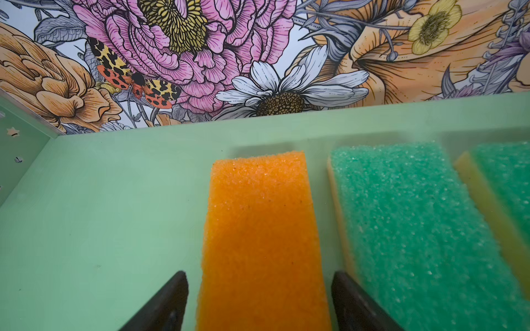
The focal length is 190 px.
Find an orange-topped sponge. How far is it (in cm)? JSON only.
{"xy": [262, 286], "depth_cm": 9.5}
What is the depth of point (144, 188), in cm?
16.2
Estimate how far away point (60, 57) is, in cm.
34.8
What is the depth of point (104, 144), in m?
0.198
